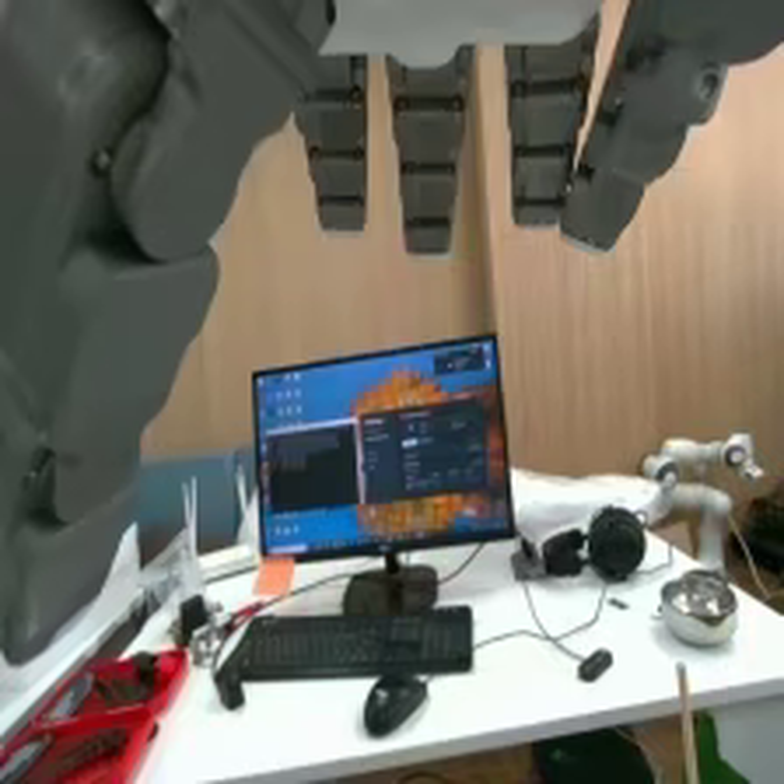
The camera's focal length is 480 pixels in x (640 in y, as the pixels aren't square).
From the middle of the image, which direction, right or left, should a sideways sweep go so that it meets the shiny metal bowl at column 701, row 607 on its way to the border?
right
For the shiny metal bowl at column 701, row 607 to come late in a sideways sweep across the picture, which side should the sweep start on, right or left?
left
